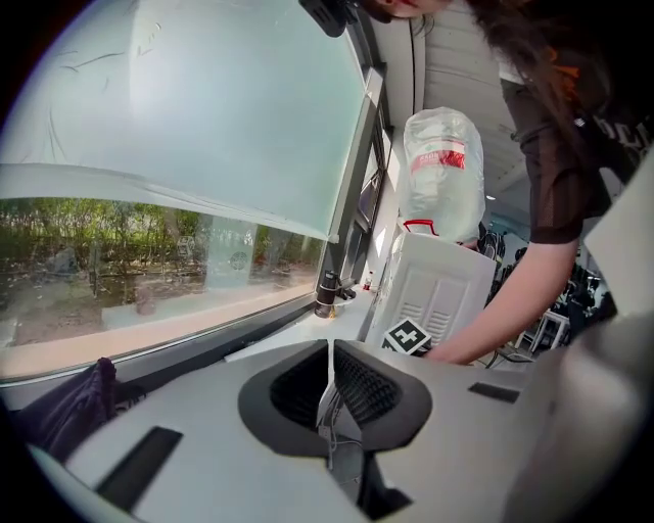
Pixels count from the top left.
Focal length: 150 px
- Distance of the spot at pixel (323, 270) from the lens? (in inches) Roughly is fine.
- Approx. 39 in
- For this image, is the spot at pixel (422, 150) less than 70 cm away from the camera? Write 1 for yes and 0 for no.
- 1
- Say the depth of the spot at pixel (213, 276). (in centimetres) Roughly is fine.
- Approx. 46 cm
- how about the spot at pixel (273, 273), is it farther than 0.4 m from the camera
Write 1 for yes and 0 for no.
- 1
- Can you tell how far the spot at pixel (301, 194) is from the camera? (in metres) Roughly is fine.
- Approx. 0.64 m
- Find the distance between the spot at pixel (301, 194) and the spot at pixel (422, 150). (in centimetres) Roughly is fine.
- Approx. 49 cm
